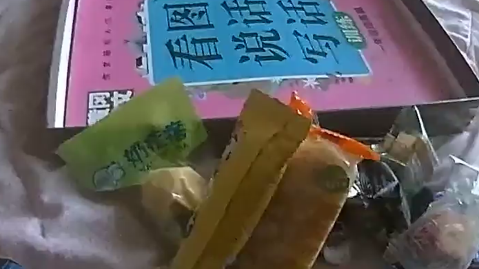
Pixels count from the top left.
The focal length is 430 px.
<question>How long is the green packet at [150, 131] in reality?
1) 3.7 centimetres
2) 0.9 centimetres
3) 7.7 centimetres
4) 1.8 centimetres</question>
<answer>3)</answer>
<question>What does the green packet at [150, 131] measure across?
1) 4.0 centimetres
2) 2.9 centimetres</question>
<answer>1)</answer>
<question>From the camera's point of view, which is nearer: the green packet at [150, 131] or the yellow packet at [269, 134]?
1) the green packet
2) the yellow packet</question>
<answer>2)</answer>
